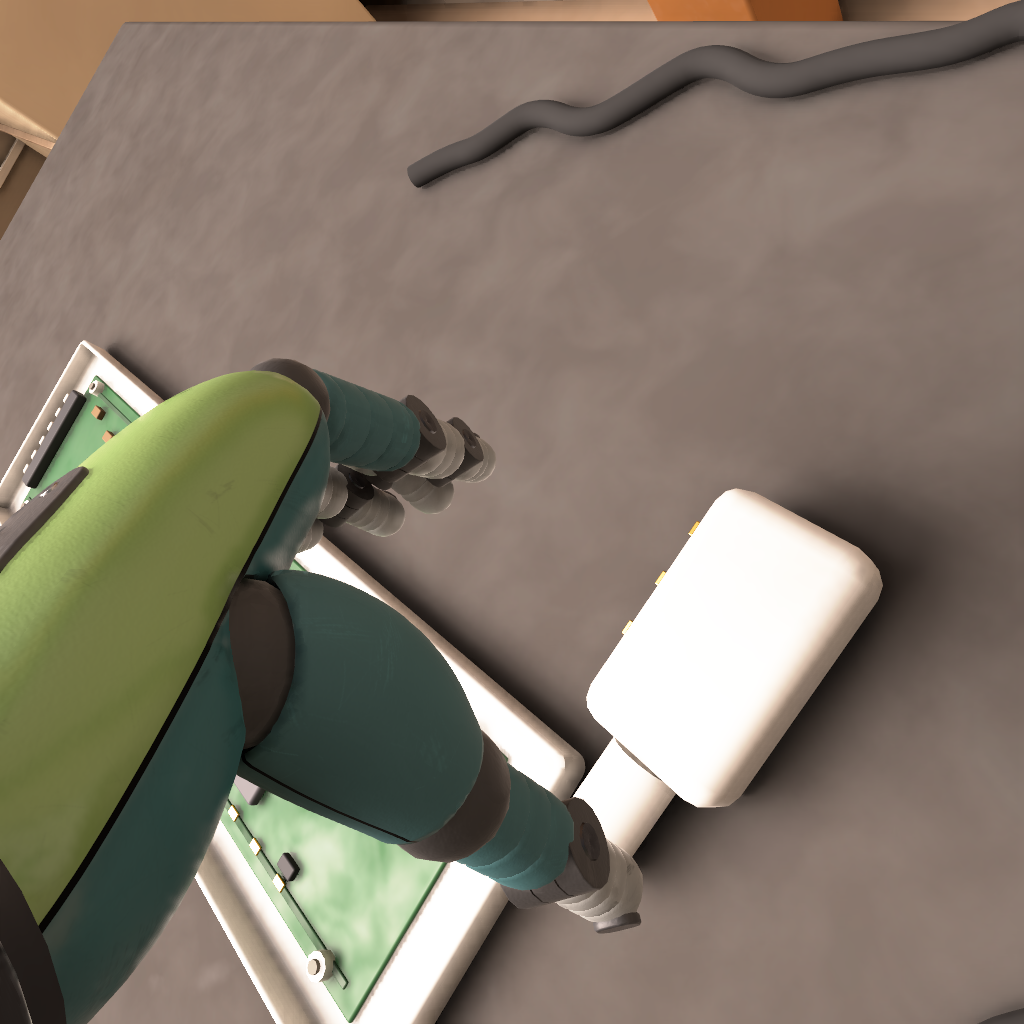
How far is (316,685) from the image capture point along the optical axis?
0.311 ft

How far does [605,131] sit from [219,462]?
0.364m

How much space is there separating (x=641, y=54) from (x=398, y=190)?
17.2 centimetres

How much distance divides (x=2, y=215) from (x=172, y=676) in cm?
257.9

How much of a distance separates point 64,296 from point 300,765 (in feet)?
2.744

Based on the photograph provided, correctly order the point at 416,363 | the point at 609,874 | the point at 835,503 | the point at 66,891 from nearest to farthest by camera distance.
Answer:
the point at 66,891 < the point at 609,874 < the point at 835,503 < the point at 416,363

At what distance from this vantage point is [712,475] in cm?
30.8

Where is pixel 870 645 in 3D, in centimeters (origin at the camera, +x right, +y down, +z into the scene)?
(12.1, 4.5, 25.6)

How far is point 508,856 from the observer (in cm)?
13.0

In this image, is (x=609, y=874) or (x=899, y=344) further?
(x=899, y=344)

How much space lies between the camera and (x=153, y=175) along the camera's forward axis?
0.737 metres

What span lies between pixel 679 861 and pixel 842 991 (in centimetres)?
6.0

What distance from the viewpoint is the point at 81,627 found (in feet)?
0.256

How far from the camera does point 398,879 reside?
0.323 meters

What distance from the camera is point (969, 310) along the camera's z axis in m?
0.272

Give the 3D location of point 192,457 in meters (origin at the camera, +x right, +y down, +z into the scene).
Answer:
(-0.044, -0.007, 0.103)

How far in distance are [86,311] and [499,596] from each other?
23.53 inches

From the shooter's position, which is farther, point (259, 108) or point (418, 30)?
point (259, 108)

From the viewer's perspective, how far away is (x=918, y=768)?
238 millimetres

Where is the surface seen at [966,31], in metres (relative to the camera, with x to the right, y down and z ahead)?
(0.174, -0.184, 0.291)

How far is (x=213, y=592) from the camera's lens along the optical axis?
0.091 metres

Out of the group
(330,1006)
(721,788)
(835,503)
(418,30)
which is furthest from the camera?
(418,30)

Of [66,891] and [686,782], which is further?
[686,782]
